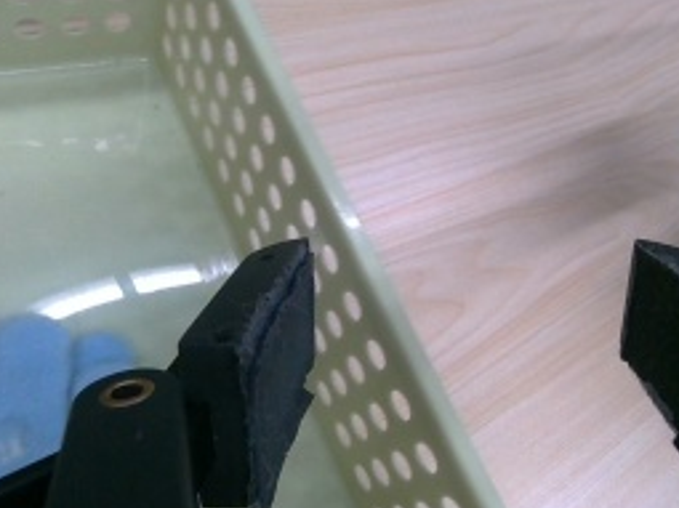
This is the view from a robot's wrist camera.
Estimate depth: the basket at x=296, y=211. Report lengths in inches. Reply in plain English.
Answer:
From where the picture was taken, the basket at x=296, y=211 is about 7.0 inches away.
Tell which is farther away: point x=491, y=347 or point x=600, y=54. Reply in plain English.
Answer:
Given point x=491, y=347 and point x=600, y=54, the farther one from the lens is point x=600, y=54.
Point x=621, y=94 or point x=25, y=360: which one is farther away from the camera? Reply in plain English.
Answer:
Of point x=621, y=94 and point x=25, y=360, the one farther from the camera is point x=621, y=94.
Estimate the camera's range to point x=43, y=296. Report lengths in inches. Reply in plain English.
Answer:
In this image, the depth of point x=43, y=296 is roughly 8.3 inches.
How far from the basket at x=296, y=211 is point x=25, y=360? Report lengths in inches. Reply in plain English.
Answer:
Point x=25, y=360 and the basket at x=296, y=211 sit about 3.6 inches from each other.
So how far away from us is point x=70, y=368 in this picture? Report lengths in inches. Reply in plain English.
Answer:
Along the camera's viewing axis, point x=70, y=368 is 7.5 inches out.
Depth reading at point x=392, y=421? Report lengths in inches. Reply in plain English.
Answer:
Point x=392, y=421 appears at a camera distance of 6.4 inches.
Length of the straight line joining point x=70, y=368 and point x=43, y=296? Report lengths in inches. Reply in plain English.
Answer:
The distance from point x=70, y=368 to point x=43, y=296 is 1.4 inches.
